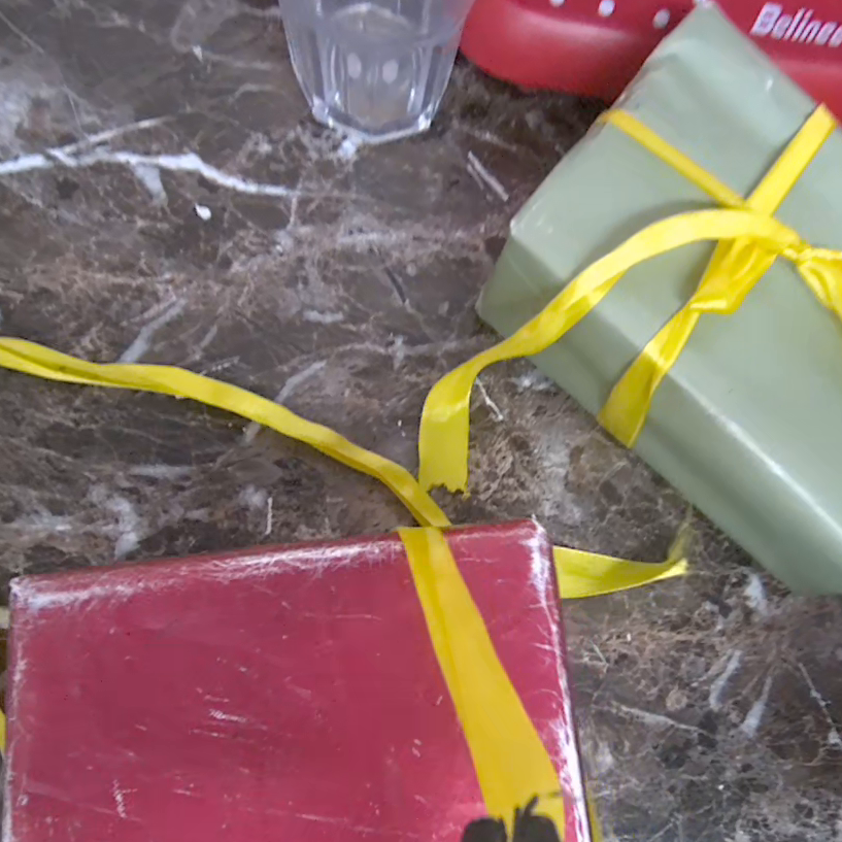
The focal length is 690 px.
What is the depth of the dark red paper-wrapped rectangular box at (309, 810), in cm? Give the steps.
True size ~ 10.3 cm
Edge pixels: (7, 810), (482, 810)
Size in pixels = 482 - 7 = 475 px
Depth = focal length * true size / size in pixels = 690 * 10.3 / 475 = 15.0 cm
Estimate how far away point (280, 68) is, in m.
0.30
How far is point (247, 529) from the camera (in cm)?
24.8
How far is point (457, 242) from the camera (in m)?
0.29
